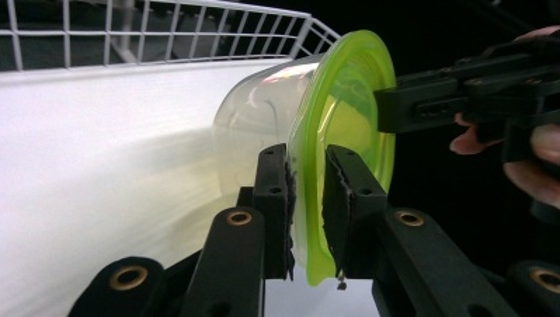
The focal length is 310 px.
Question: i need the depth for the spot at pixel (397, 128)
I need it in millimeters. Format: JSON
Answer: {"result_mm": 164}

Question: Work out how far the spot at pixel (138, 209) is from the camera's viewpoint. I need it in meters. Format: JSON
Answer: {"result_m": 0.152}

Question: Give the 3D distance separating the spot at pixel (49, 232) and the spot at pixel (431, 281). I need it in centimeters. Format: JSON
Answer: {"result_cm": 14.4}

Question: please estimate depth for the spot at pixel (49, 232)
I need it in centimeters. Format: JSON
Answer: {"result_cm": 12.7}

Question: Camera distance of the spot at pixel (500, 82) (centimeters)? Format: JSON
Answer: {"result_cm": 14.4}

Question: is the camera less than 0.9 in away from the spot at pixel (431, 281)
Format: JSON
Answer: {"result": false}

